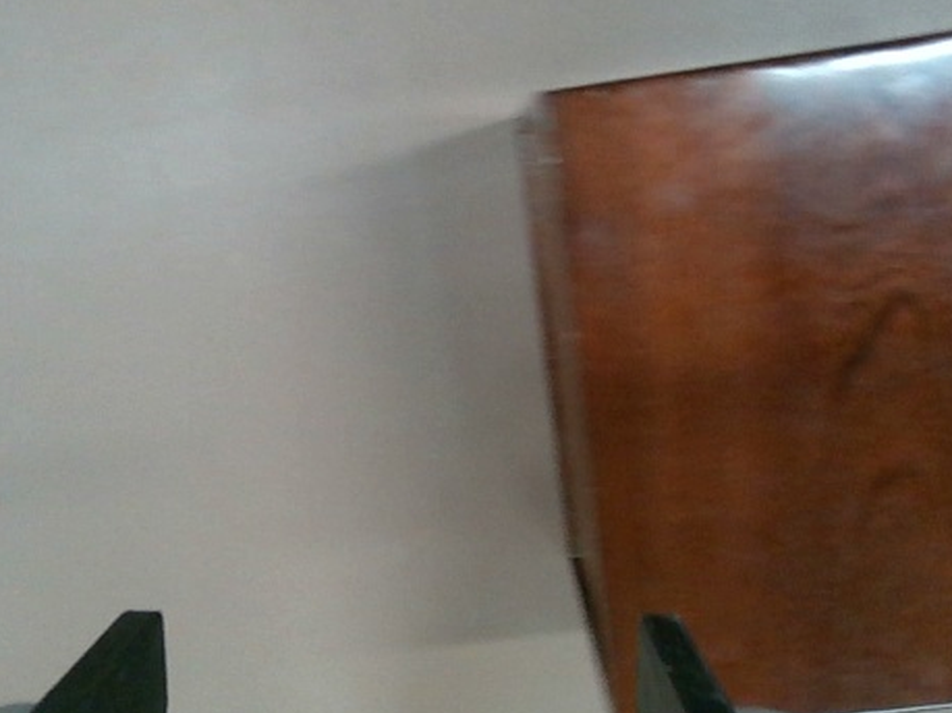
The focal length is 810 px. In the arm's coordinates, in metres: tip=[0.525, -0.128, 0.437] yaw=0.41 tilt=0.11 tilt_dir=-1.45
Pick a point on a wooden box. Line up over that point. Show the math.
Wooden box: at (824, 266)
Where the gripper would land: (455, 319)
Offset right in the image ≈ 0.181 m
Offset up in the image ≈ 0.055 m
Image right, in the arm's axes = (cos(yaw), sin(yaw)) = (cos(0.41), sin(0.41)) = (0.917, 0.399)
Image up, in the arm's axes = (-sin(yaw), cos(yaw)) = (-0.399, 0.917)
Move = offset right × image right + offset up × image up = 0.181 × (0.917, 0.399) + 0.055 × (-0.399, 0.917) = (0.144, 0.123) m
Target = tip + move = (0.525, -0.128) + (0.144, 0.123) = (0.669, -0.005) m
Distance to move = √(0.144² + 0.123²) = 0.189 m
Already lined up (within 0.02 m)? 0.189 ≥ 0.02, so no
